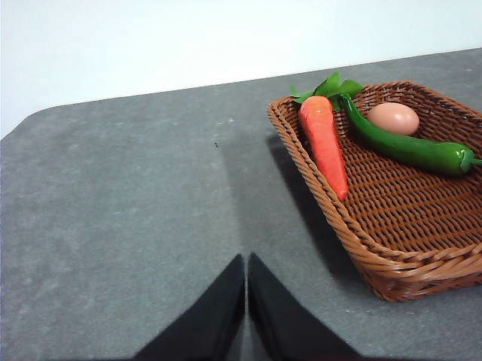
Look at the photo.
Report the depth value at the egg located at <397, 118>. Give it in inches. 15.5
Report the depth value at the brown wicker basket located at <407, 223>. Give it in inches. 11.5
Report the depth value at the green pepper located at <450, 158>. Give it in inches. 12.5
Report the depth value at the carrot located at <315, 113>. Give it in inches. 14.9
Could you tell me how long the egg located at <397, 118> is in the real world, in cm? 5.5
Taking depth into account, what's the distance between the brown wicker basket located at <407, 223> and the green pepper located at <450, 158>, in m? 0.082
